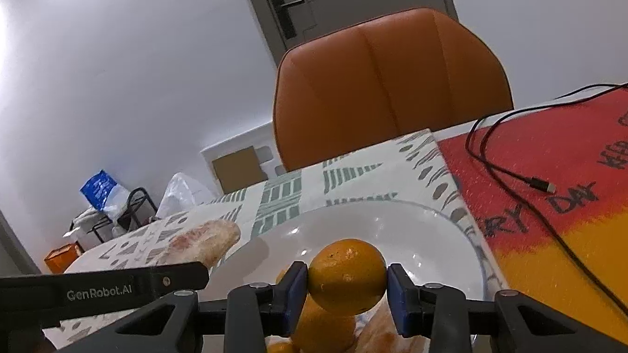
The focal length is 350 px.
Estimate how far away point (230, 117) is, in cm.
163.9
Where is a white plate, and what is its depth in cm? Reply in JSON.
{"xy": [412, 235], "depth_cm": 24.0}
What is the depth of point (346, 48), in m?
0.68
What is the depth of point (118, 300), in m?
0.13
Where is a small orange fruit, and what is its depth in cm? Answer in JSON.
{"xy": [348, 271], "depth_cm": 13.1}
